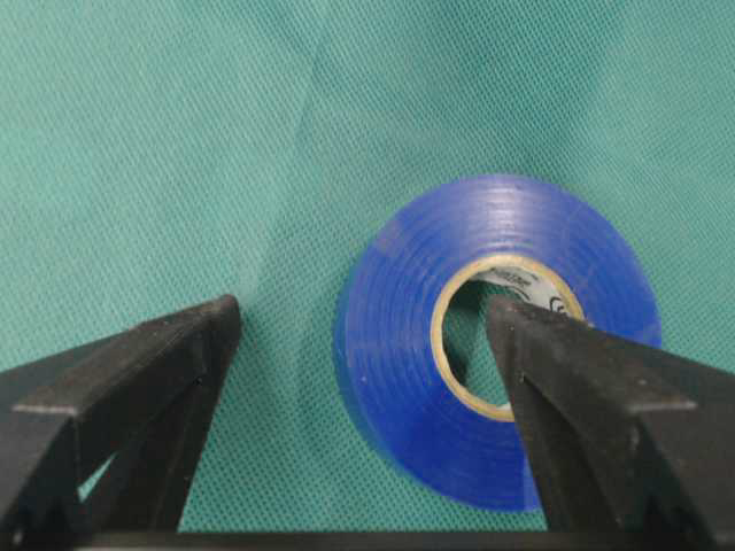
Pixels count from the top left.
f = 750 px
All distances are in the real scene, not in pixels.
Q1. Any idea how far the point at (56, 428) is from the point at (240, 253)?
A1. 3.7 inches

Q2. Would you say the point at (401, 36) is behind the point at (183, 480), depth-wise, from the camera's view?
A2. yes

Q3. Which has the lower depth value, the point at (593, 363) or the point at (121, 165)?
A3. the point at (593, 363)

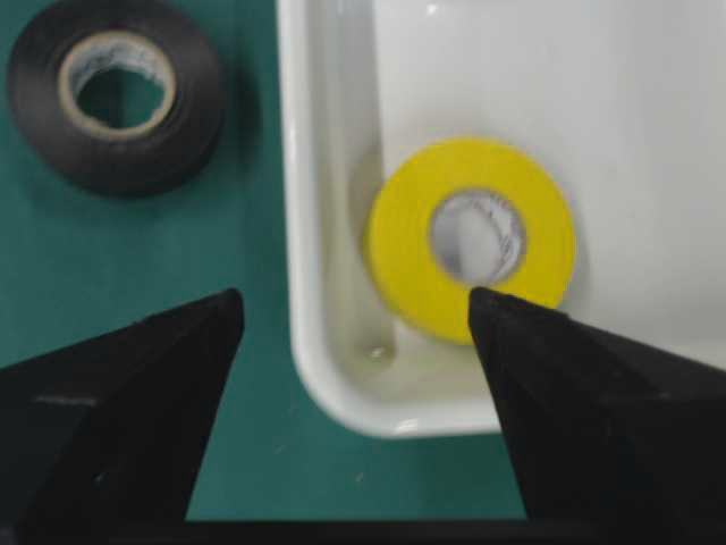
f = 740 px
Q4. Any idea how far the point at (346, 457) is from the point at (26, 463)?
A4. 7.6 inches

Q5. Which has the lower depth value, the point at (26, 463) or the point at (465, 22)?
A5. the point at (26, 463)

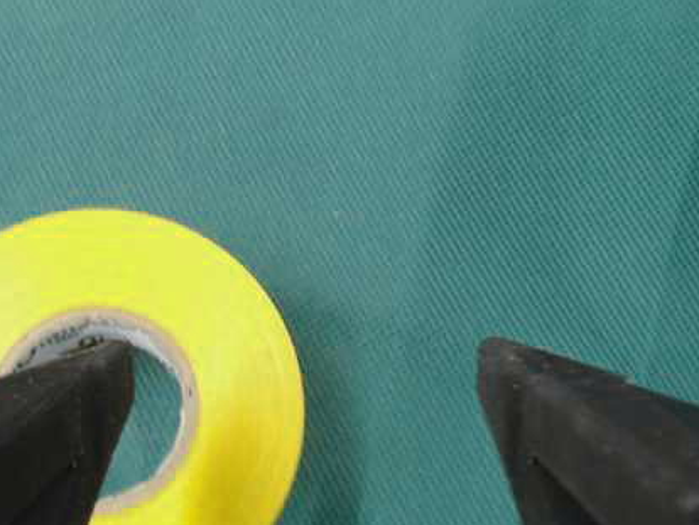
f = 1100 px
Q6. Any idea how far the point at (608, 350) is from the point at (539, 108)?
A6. 2.0 inches

